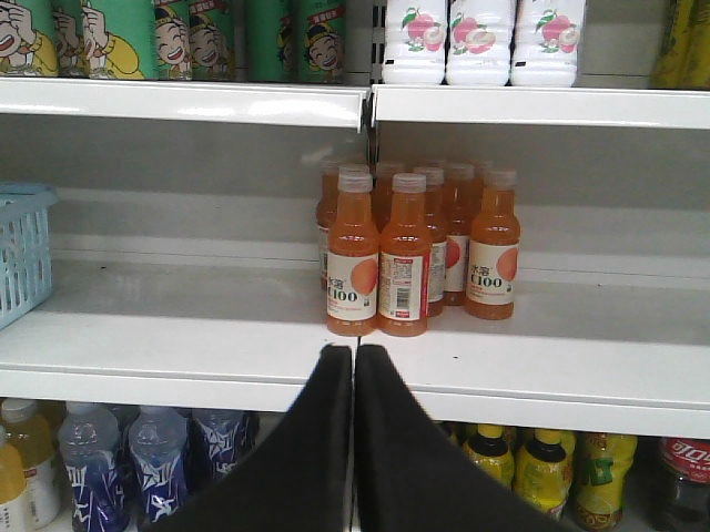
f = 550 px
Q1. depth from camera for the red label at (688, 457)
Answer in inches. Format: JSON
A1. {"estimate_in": 27.9}

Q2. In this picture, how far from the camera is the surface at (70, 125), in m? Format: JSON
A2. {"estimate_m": 0.854}

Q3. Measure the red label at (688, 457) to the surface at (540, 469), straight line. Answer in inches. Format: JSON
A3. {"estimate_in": 8.5}

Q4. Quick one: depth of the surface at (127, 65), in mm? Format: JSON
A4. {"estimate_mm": 517}

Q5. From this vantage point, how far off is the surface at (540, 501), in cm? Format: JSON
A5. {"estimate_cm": 65.9}

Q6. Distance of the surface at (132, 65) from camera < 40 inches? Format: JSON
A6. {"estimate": true}

